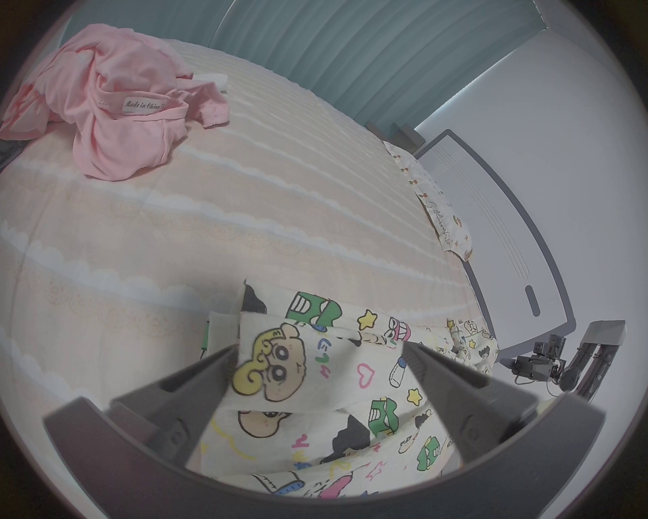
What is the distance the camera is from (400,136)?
1272mm

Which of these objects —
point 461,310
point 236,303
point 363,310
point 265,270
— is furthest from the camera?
point 461,310

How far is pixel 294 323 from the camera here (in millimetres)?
113

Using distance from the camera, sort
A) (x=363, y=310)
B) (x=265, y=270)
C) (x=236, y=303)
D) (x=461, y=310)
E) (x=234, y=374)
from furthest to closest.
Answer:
1. (x=461, y=310)
2. (x=363, y=310)
3. (x=265, y=270)
4. (x=236, y=303)
5. (x=234, y=374)

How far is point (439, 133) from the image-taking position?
102.4 centimetres

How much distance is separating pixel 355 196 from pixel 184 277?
29.3 centimetres

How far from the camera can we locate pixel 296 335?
0.107 m

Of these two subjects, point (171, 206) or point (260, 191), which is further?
point (260, 191)

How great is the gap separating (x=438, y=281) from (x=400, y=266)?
0.189 m

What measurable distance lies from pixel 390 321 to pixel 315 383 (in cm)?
11.3

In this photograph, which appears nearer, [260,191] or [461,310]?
[260,191]

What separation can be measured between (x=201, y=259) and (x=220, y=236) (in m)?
0.026

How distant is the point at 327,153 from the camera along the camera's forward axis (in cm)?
34.1

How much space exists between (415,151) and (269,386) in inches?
64.25

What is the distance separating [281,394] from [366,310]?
0.109 metres

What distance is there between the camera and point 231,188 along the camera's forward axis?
15.6cm

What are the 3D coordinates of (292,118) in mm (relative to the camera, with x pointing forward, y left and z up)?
(344, 75, 336)

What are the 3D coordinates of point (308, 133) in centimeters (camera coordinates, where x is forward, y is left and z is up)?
(34.8, 3.4, 28.9)

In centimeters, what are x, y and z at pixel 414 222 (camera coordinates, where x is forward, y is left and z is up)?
(48.9, -27.5, 11.4)

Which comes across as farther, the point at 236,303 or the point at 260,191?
the point at 260,191

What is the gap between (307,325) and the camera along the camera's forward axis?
121 mm

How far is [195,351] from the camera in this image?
85 mm

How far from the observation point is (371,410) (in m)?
0.124
